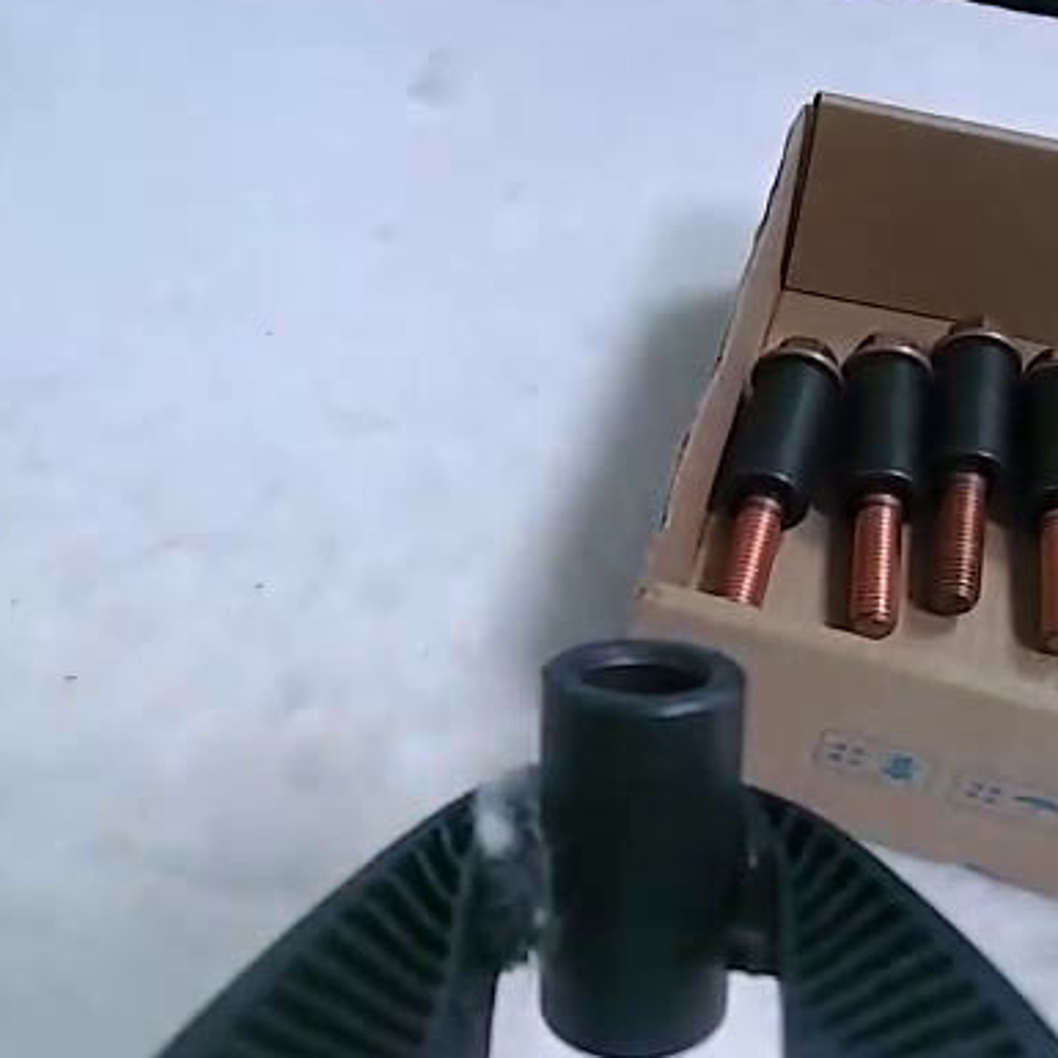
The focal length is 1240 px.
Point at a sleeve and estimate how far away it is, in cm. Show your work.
Location: (641, 839)
Opposite edges: (545, 850), (751, 850)
Span in pixels = 751 − 545 = 206 px
Real span ≈ 2.1 cm
Depth = focal length × real span ÷ span in pixels = 1240 × 2.1 ÷ 206 = 12.6 cm
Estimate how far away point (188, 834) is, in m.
0.20
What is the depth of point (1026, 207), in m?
0.26
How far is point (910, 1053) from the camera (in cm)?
9.2
